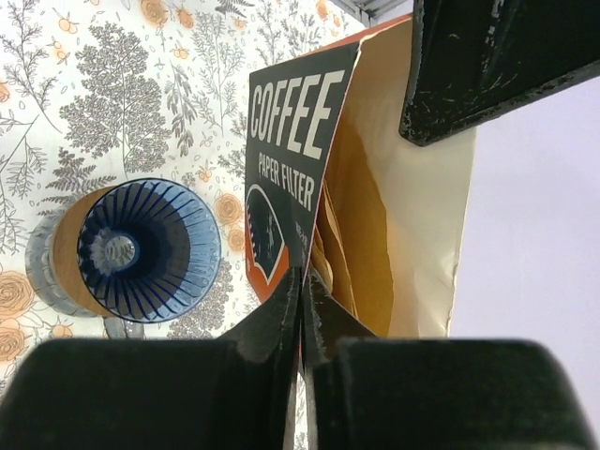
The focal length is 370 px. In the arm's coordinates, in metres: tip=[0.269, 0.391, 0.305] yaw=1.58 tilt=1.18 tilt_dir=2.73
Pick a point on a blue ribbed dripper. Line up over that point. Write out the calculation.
Blue ribbed dripper: pixel (148, 246)
Where the gripper would land: (134, 279)
Gap right in the picture ≈ 0.014 m
Gap up in the picture ≈ 0.028 m
Picture right, in the arm's axes = (cos(yaw), sin(yaw)) = (cos(1.58), sin(1.58)) = (-0.009, 1.000)
Picture up, in the arm's axes = (-sin(yaw), cos(yaw)) = (-1.000, -0.009)
Move = gap right × picture right + gap up × picture up = 0.014 × (-0.009, 1.000) + 0.028 × (-1.000, -0.009) = (-0.028, 0.014) m
Goal = tip + move = (0.269, 0.391) + (-0.028, 0.014) = (0.241, 0.405) m
Distance to move = √((-0.028)² + 0.014²) = 0.031 m
Already lined up (within 0.02 m)? 0.031 ≥ 0.02, so no
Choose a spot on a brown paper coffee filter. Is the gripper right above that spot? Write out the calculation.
Brown paper coffee filter: pixel (357, 203)
Where the gripper would land: (134, 279)
Gap right in the picture ≈ 0.018 m
Gap up in the picture ≈ 0.030 m
Picture right, in the arm's axes = (cos(yaw), sin(yaw)) = (cos(1.58), sin(1.58)) = (-0.009, 1.000)
Picture up, in the arm's axes = (-sin(yaw), cos(yaw)) = (-1.000, -0.009)
Move = gap right × picture right + gap up × picture up = 0.018 × (-0.009, 1.000) + 0.030 × (-1.000, -0.009) = (-0.030, 0.018) m
Goal = tip + move = (0.269, 0.391) + (-0.030, 0.018) = (0.239, 0.409) m
Distance to move = √((-0.030)² + 0.018²) = 0.035 m
Lined up (within 0.02 m)? 0.035 ≥ 0.02, so no
